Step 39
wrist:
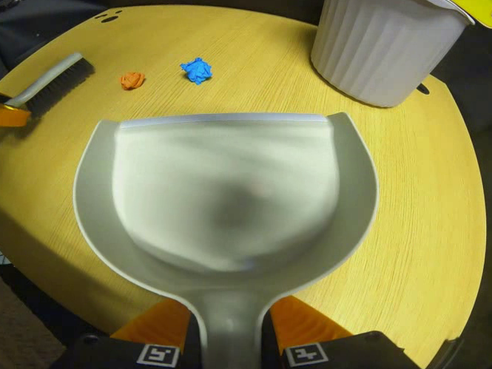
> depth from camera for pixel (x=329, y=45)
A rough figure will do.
23cm
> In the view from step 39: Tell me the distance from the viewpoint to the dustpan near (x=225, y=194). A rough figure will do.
18cm
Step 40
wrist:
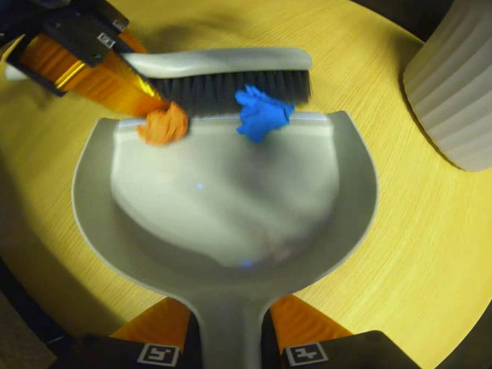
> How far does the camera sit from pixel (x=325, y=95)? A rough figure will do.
25cm
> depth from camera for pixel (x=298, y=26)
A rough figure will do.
27cm
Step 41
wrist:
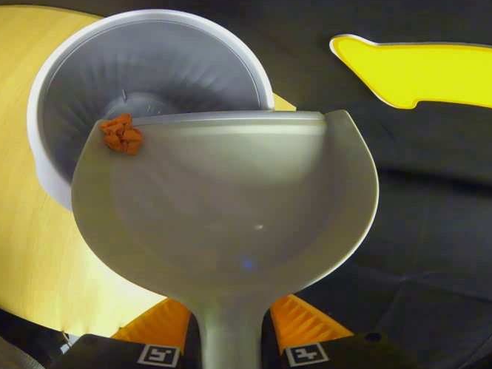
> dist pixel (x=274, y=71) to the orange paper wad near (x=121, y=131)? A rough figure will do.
27cm
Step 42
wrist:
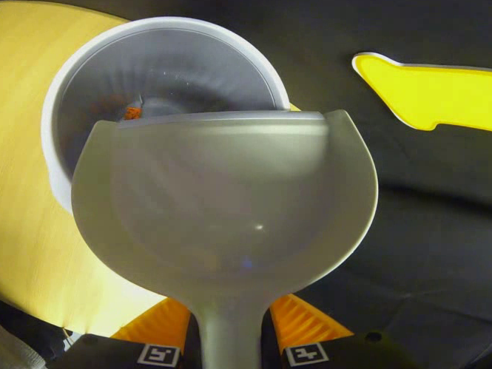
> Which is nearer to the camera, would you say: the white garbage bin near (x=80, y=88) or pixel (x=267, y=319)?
pixel (x=267, y=319)
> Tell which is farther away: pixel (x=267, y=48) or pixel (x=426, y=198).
pixel (x=426, y=198)
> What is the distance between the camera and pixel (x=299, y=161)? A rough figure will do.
19cm
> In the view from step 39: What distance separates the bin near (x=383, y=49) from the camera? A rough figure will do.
18cm
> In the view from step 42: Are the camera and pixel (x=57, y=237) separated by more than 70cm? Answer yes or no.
no
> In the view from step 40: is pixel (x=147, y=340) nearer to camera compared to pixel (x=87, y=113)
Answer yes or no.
yes
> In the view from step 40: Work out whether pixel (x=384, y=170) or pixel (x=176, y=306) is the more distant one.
pixel (x=384, y=170)
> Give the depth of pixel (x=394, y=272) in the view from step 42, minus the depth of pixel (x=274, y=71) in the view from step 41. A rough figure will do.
10cm
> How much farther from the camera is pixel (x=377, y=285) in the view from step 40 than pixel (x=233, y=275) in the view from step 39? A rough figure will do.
5cm
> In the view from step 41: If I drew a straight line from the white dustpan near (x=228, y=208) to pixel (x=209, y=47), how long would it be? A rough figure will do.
20cm
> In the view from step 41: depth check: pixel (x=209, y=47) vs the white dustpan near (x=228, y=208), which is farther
pixel (x=209, y=47)
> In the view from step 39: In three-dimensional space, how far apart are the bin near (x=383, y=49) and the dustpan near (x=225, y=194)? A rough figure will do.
24cm
